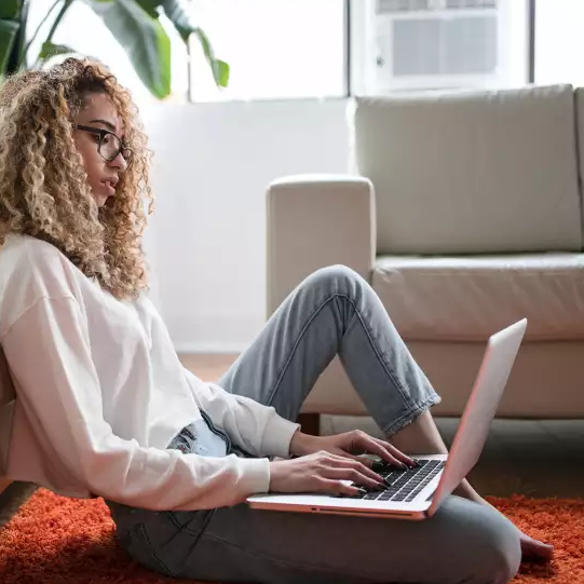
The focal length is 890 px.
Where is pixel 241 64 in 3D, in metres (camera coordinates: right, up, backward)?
(-0.21, 0.93, -3.62)

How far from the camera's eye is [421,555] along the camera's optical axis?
1.16 m

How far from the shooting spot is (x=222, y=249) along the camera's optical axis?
3591 millimetres

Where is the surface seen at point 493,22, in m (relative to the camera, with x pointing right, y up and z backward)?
(0.79, 1.06, -3.50)

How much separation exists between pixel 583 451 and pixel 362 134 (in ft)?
3.47

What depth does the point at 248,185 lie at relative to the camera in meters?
3.56

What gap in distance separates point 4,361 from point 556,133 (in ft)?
5.90

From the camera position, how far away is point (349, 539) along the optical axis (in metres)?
1.16

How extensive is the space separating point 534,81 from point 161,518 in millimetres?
2842

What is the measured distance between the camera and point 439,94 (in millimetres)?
2573

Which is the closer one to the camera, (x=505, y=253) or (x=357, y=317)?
(x=357, y=317)

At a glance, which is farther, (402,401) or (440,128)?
(440,128)

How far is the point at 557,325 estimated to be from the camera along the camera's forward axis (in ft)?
6.27

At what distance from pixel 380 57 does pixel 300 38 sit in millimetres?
344

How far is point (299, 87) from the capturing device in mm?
3630

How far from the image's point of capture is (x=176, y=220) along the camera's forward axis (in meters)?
3.58

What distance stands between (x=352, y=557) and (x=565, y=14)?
2923 millimetres

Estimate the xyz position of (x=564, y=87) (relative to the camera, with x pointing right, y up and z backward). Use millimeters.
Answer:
(776, 582, -2547)

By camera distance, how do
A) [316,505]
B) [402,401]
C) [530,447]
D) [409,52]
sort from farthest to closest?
[409,52], [530,447], [402,401], [316,505]

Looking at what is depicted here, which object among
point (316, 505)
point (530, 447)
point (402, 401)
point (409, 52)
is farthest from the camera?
point (409, 52)

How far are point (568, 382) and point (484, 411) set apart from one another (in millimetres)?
816

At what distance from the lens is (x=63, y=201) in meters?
1.18

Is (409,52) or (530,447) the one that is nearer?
(530,447)
